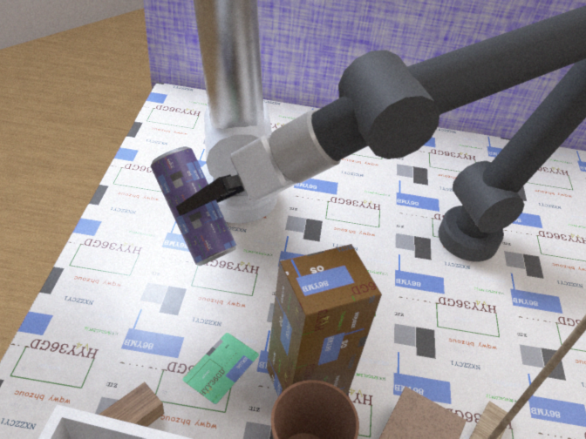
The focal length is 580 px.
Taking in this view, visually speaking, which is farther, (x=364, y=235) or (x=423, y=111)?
(x=364, y=235)

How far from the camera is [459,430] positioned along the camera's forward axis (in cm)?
63.7

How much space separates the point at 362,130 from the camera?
53.7 centimetres

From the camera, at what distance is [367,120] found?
0.522 m

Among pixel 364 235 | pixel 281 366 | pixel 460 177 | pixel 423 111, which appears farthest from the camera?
pixel 364 235

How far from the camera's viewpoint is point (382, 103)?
51.1cm

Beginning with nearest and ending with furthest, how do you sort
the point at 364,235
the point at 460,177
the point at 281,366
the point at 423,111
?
1. the point at 423,111
2. the point at 281,366
3. the point at 460,177
4. the point at 364,235

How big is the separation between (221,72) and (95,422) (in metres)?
0.437

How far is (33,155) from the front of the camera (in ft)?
7.493

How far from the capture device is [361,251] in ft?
2.871

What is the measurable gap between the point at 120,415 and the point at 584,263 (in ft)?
2.341

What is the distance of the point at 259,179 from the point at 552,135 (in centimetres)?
40.6

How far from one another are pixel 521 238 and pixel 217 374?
53.4 cm

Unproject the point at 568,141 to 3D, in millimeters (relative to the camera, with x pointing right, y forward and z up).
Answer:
(526, 1100, 149)

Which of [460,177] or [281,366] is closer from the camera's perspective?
[281,366]

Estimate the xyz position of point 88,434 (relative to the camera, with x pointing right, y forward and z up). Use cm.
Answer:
(-17.6, 49.9, -18.5)

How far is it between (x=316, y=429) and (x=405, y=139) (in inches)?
13.54

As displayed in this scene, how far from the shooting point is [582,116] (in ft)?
2.400

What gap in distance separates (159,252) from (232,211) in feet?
0.401

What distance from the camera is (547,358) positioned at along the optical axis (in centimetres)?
77.2

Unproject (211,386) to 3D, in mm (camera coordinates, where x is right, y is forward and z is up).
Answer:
(-98, 699, -201)

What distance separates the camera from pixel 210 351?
0.732 m
